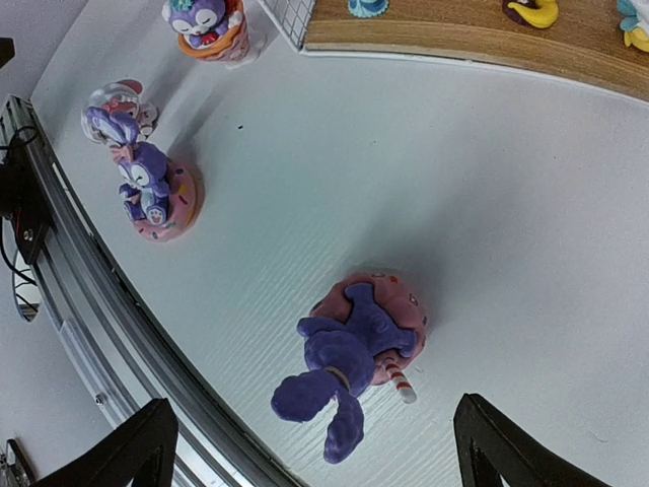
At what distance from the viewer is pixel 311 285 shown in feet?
0.661

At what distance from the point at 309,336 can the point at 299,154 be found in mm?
111

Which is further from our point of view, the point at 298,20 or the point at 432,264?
the point at 298,20

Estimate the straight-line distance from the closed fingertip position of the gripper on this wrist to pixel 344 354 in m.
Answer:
0.048

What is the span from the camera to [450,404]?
16.9 cm

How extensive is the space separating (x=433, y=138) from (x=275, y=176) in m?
0.098

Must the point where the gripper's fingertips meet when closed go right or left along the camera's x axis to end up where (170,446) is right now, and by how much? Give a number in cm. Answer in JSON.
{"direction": "left", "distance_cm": 4.4}

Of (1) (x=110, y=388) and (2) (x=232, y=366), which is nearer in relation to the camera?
(2) (x=232, y=366)

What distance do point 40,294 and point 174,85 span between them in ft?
0.870

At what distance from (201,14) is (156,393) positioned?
260mm

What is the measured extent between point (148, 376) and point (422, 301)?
0.203 metres

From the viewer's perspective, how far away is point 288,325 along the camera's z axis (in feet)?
0.672

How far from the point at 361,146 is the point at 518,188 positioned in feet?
0.303

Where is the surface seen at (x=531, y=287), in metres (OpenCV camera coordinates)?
(0.113, 0.023, 0.159)

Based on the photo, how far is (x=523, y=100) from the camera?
164mm

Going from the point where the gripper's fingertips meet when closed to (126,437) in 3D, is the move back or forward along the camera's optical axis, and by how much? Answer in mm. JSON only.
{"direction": "back", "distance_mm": 25}

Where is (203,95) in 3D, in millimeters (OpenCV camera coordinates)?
(-87, -114, 242)

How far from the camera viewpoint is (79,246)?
0.901ft

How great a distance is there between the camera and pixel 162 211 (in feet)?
0.694

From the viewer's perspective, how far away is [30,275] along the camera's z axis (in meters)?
0.308

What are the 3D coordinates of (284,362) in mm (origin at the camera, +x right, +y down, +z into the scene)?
(-20, 72, 204)

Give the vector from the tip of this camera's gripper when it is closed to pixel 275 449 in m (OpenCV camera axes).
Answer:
(-0.027, 0.084, 0.109)

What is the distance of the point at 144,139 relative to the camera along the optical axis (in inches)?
10.08

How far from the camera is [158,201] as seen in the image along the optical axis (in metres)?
0.217

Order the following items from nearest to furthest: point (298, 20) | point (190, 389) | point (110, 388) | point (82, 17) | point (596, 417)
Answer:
1. point (596, 417)
2. point (298, 20)
3. point (190, 389)
4. point (110, 388)
5. point (82, 17)

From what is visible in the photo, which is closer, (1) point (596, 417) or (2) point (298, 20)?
(1) point (596, 417)

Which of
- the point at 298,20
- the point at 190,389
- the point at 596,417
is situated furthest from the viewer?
the point at 190,389
